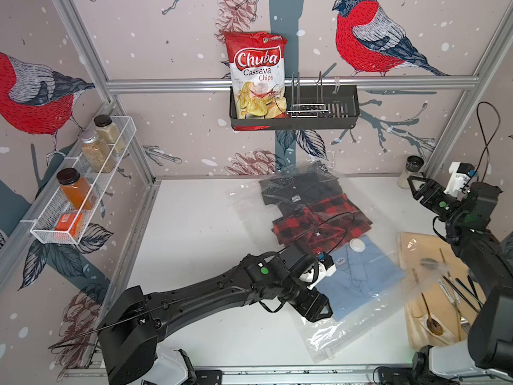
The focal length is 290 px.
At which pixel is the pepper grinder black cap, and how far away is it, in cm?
(413, 164), 111.6 cm
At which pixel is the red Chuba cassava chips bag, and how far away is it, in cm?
(256, 60), 83.2 cm
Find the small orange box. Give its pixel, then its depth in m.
(66, 222), 0.680 m
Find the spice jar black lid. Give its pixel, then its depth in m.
(101, 120), 0.817 m
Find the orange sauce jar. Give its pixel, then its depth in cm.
(74, 186), 67.3 cm
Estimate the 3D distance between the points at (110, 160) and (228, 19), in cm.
52.5
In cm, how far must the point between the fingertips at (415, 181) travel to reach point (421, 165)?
32.1
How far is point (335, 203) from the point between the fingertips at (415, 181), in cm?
32.1
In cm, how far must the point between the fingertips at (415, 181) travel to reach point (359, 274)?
33.0
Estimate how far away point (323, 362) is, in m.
0.78
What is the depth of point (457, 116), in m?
1.04
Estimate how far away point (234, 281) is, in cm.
52.9
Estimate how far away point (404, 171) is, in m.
1.15
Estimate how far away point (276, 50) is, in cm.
80.9
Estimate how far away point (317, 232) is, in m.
1.03
